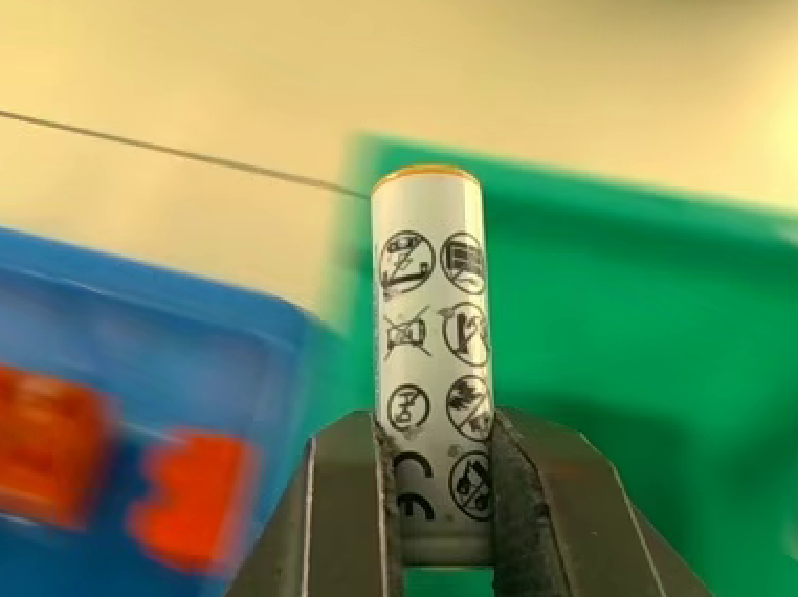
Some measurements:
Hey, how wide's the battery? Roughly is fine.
13 millimetres

